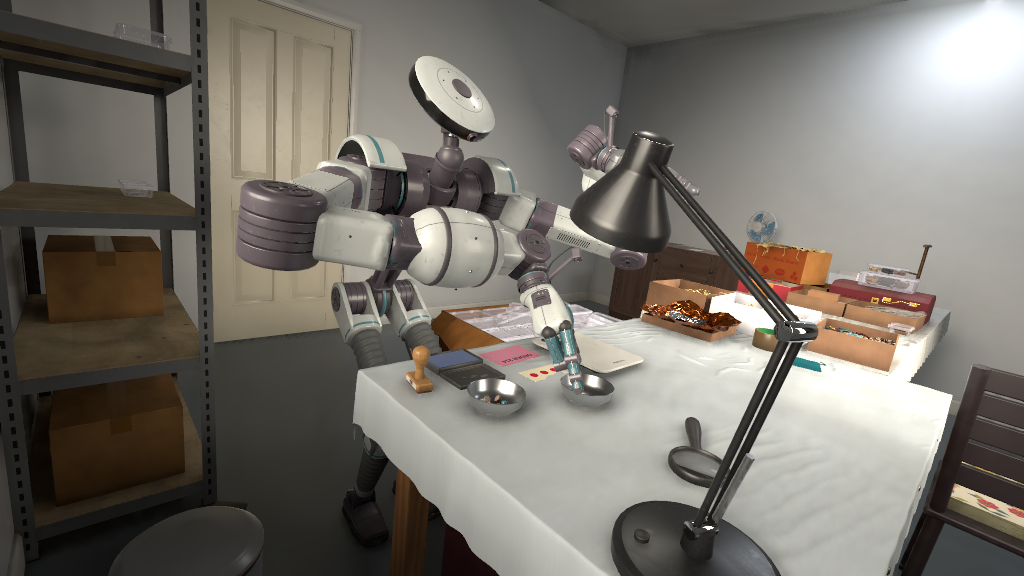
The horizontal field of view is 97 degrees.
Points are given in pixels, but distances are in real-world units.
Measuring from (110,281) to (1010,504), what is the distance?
8.792 ft

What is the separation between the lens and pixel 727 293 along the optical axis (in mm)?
1664

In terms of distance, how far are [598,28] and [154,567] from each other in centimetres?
477.9

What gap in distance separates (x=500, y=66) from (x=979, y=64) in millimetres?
3193

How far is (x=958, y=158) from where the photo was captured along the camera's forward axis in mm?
2982

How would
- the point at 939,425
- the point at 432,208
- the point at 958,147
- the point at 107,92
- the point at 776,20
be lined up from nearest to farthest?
1. the point at 432,208
2. the point at 939,425
3. the point at 107,92
4. the point at 958,147
5. the point at 776,20

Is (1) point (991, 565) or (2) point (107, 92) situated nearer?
(1) point (991, 565)

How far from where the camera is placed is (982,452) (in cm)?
112.4

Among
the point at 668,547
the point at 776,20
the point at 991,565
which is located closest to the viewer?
the point at 668,547

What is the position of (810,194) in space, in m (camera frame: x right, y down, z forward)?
(2.360, -0.739, 3.602)

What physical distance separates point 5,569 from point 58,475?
259 millimetres

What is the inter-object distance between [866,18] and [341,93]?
3.740 meters

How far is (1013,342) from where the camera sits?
9.347 ft

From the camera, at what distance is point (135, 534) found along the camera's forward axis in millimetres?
1353

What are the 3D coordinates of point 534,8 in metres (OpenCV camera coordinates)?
(0.188, -2.340, 3.814)

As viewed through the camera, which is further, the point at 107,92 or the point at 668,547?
the point at 107,92

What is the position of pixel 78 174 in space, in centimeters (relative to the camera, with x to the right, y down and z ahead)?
(-211.4, -55.3, 222.1)

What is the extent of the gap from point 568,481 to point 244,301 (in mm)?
2867

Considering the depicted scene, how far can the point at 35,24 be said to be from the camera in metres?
1.016

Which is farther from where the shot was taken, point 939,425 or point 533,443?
point 939,425

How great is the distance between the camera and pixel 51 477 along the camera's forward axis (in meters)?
1.403

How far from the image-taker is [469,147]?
12.140ft

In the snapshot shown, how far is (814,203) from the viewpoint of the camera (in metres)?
3.586
